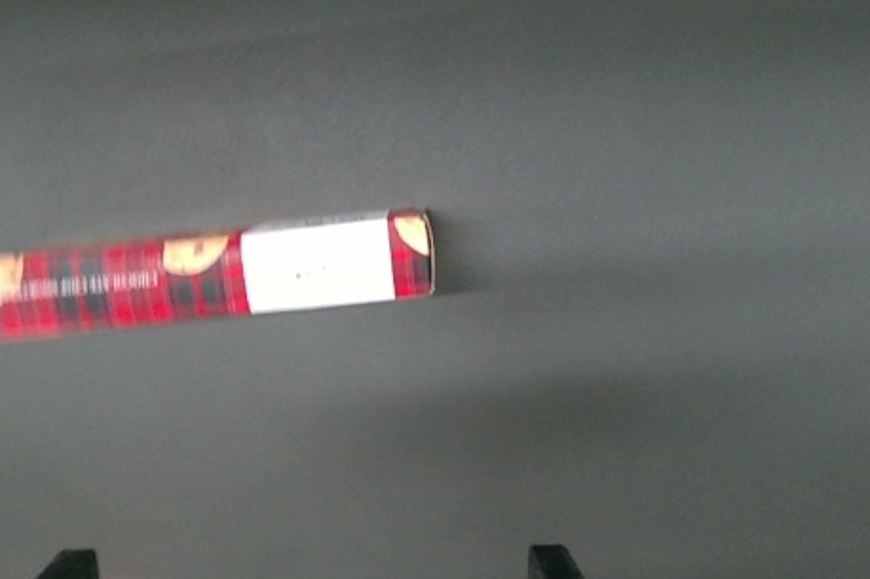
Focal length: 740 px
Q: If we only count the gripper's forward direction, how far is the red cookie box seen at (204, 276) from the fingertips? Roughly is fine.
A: About 21 centimetres, forward only.
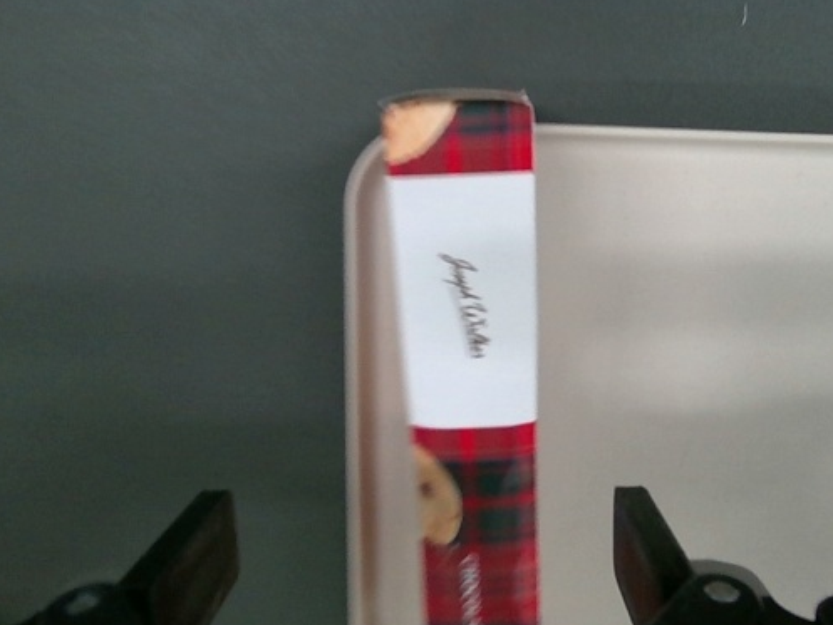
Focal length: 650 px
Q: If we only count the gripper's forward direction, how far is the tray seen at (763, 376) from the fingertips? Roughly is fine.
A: About 9 centimetres, forward only.
